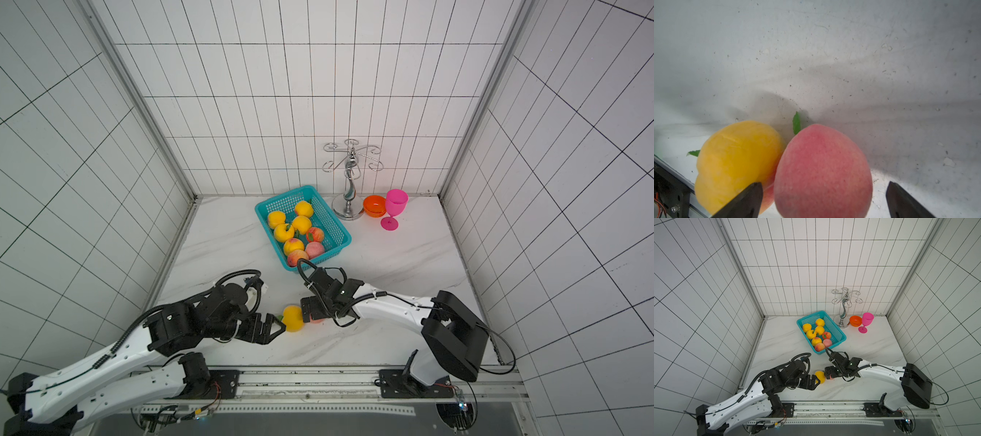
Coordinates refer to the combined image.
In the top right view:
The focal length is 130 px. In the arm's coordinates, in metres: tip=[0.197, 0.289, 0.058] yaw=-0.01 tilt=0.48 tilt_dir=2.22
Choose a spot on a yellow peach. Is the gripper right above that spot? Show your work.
Yellow peach: pixel (734, 160)
Spot straight below the gripper: (826, 190)
Offset right in the picture ≈ -0.064 m
Offset up in the picture ≈ 0.020 m
Picture right, in the arm's axes = (cos(yaw), sin(yaw)) = (cos(-0.01), sin(-0.01)) = (1.000, -0.010)
Picture up, in the arm's axes = (-sin(yaw), cos(yaw)) = (0.010, 1.000)
Move = offset right × picture right + offset up × picture up = -0.064 × (1.000, -0.010) + 0.020 × (0.010, 1.000) = (-0.064, 0.021) m
Goal = tip + move = (0.197, 0.289) + (-0.064, 0.021) = (0.133, 0.310) m
Length of the move = √((-0.064)² + 0.021²) = 0.067 m
Lined up (within 0.02 m)? 0.067 ≥ 0.02, so no
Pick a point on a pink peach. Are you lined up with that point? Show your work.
Pink peach: pixel (822, 172)
Spot straight below the gripper: (826, 190)
Offset right in the picture ≈ 0.003 m
Offset up in the picture ≈ 0.021 m
Picture right, in the arm's axes = (cos(yaw), sin(yaw)) = (cos(-0.01), sin(-0.01)) = (1.000, -0.010)
Picture up, in the arm's axes = (-sin(yaw), cos(yaw)) = (0.010, 1.000)
Move = offset right × picture right + offset up × picture up = 0.003 × (1.000, -0.010) + 0.021 × (0.010, 1.000) = (0.003, 0.021) m
Goal = tip + move = (0.197, 0.289) + (0.003, 0.021) = (0.200, 0.310) m
Length of the move = √(0.003² + 0.021²) = 0.021 m
Lined up (within 0.02 m)? 0.021 ≥ 0.02, so no
